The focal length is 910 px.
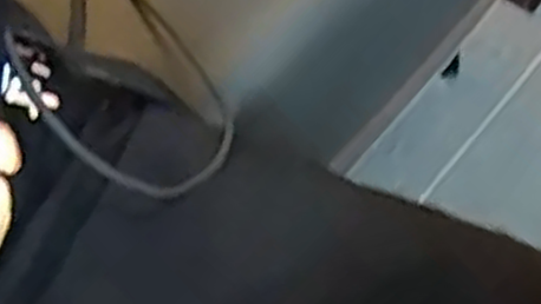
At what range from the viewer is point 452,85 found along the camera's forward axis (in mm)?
1167

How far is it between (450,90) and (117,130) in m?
0.768

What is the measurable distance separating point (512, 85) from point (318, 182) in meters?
0.692

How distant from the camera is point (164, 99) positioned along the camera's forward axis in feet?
1.682

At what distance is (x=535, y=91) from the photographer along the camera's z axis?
1.132m

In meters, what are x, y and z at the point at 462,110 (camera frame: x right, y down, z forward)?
(0.241, -0.053, 1.163)

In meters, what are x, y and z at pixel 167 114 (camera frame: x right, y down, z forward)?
(-0.057, -0.020, 0.498)

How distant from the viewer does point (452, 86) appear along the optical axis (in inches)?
45.97

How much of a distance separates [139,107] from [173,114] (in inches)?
0.75

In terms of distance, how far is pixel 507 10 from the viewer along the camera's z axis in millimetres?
1195

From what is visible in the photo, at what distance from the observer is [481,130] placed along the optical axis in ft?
3.777

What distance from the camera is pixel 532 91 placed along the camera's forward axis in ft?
3.715

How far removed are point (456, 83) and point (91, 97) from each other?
758 mm

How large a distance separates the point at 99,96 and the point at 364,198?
15.2 centimetres

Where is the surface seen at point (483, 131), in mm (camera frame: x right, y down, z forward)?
(264, -26, 1150)

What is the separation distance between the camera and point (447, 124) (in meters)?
1.176

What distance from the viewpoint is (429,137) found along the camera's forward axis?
1.186 metres
